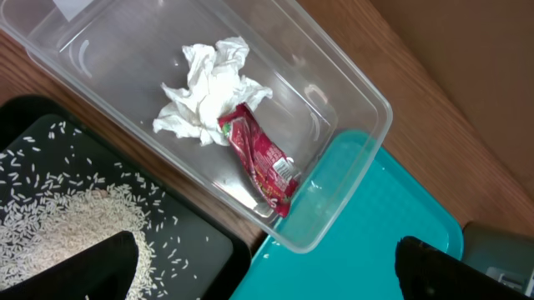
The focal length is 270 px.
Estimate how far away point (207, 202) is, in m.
0.318
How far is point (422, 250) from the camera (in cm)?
8.1
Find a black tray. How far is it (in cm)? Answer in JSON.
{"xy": [218, 257], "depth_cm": 31.7}
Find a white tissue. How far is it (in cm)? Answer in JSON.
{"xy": [219, 91], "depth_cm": 27.6}
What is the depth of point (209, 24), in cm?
33.0
